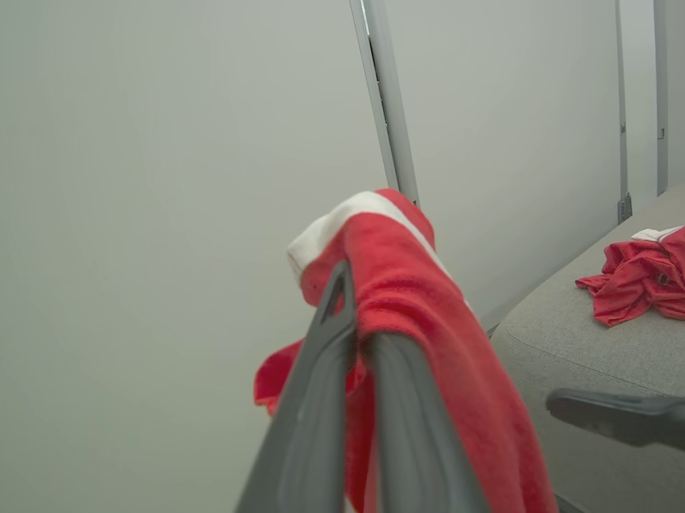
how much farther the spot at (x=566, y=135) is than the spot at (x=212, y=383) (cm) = 46.9
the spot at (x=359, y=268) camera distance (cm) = 8.7
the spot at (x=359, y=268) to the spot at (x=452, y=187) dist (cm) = 78.2
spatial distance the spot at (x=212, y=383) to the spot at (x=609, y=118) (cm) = 152.5
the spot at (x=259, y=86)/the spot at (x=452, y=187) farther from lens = spot at (x=452, y=187)
